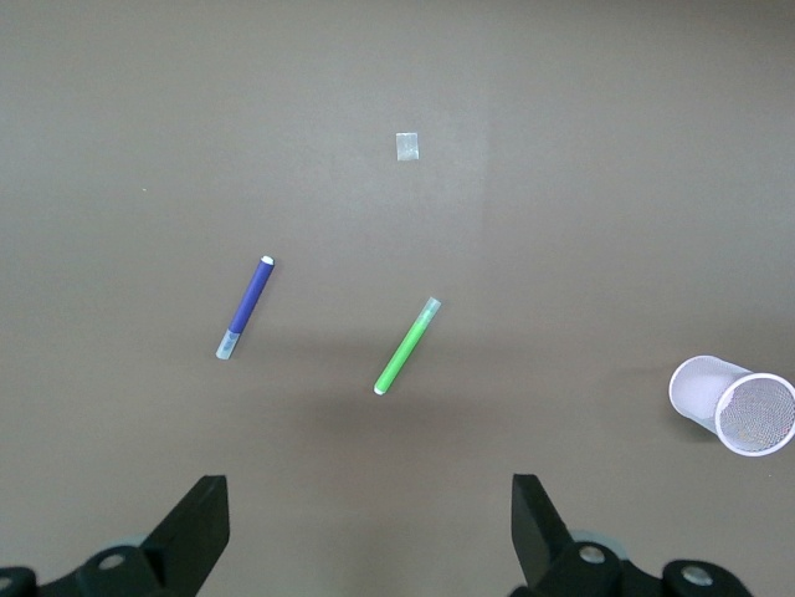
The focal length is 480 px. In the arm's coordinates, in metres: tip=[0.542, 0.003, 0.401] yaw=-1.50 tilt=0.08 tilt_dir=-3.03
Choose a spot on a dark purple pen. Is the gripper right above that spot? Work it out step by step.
Dark purple pen: at (245, 307)
Where the gripper would land: (391, 299)
Offset right in the picture ≈ -0.170 m
Offset up in the picture ≈ -0.005 m
Picture right, in the arm's axes = (cos(yaw), sin(yaw)) = (cos(-1.50), sin(-1.50)) = (0.071, -0.997)
Picture up, in the arm's axes = (-sin(yaw), cos(yaw)) = (0.997, 0.071)
Move = offset right × picture right + offset up × picture up = -0.170 × (0.071, -0.997) + (-0.005) × (0.997, 0.071) = (-0.017, 0.169) m
Goal = tip + move = (0.542, 0.003) + (-0.017, 0.169) = (0.525, 0.172) m
Length of the move = √((-0.017)² + 0.169²) = 0.170 m
Lined up (within 0.02 m)? 0.170 ≥ 0.02, so no
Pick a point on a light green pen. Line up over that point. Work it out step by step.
Light green pen: at (409, 347)
Where the gripper would land: (391, 299)
Offset right in the picture ≈ 0.020 m
Offset up in the picture ≈ -0.056 m
Picture right, in the arm's axes = (cos(yaw), sin(yaw)) = (cos(-1.50), sin(-1.50)) = (0.071, -0.997)
Picture up, in the arm's axes = (-sin(yaw), cos(yaw)) = (0.997, 0.071)
Move = offset right × picture right + offset up × picture up = 0.020 × (0.071, -0.997) + (-0.056) × (0.997, 0.071) = (-0.054, -0.024) m
Goal = tip + move = (0.542, 0.003) + (-0.054, -0.024) = (0.488, -0.021) m
Length of the move = √((-0.054)² + (-0.024)²) = 0.059 m
Lined up before moving (within 0.02 m)? 0.059 ≥ 0.02, so no
